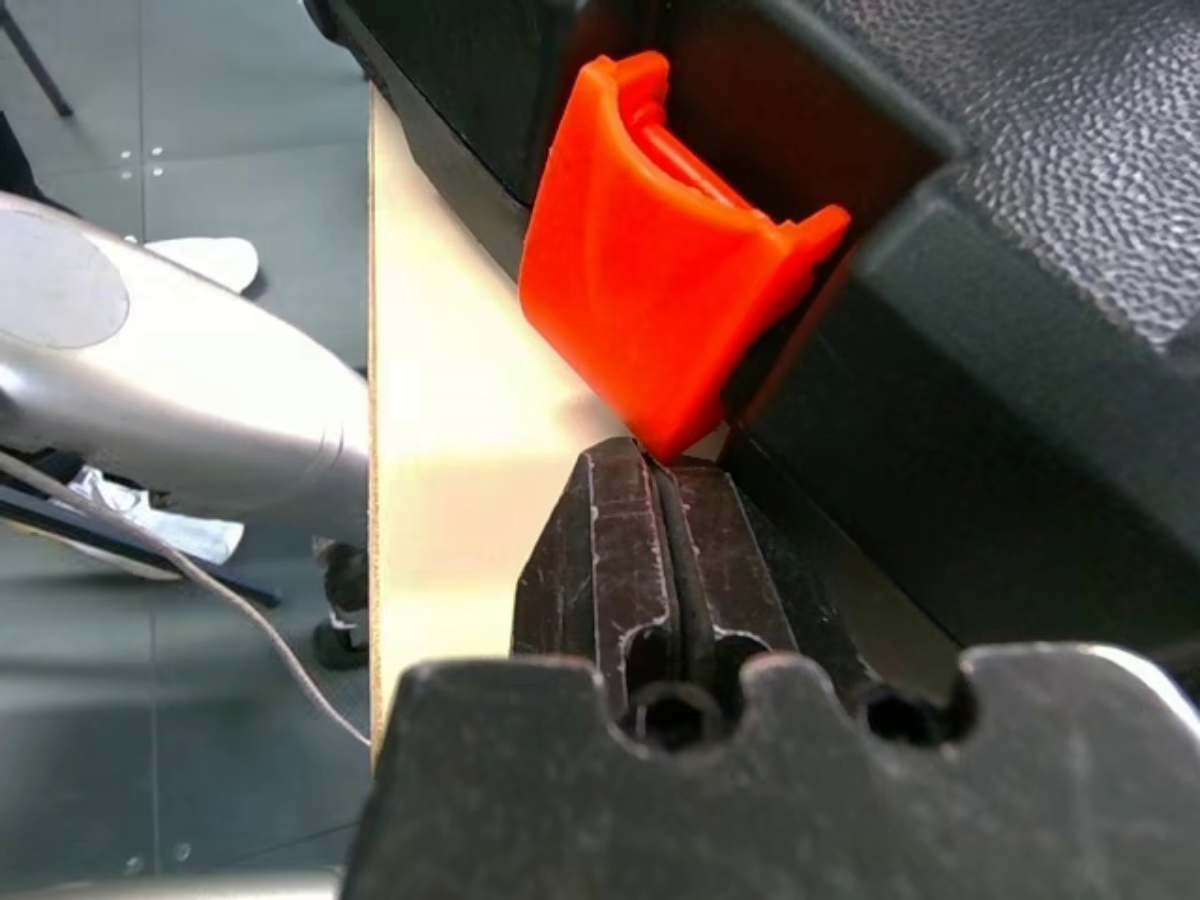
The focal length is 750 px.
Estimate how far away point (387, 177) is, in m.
0.13
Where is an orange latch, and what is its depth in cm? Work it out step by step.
Pixel: (664, 319)
Edges: (547, 161), (756, 338)
Apparent size = sqrt((756 - 547)**2 + (338 - 161)**2) = 274 px
Physical size ~ 3.0 cm
Distance from the camera = focal length * physical size / apparent size = 750 * 3.0 / 274 = 8.2 cm
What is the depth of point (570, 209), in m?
0.08
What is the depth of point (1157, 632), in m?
0.06
